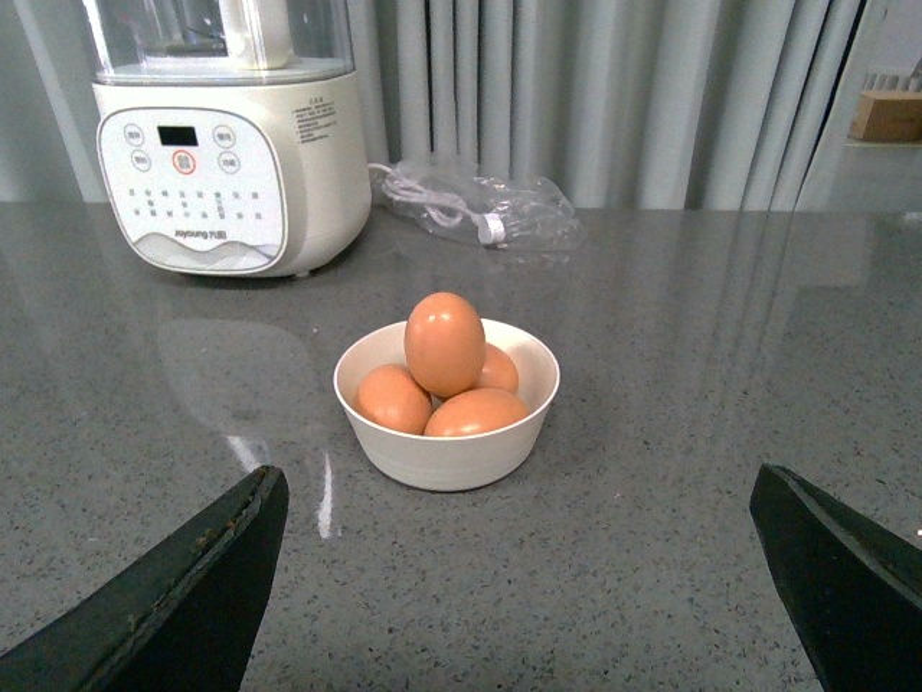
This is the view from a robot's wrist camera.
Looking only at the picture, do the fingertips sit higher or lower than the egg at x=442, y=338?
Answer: lower
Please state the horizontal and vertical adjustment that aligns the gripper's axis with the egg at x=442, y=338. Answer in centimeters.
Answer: left by 1.8, down by 6.5
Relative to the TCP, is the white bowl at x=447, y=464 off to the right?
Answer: nope
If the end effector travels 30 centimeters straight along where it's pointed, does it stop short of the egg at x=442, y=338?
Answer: nope
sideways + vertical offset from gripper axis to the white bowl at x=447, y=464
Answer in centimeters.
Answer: left by 1.5, down by 11.1
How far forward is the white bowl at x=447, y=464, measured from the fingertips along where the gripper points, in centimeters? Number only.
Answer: 13.2
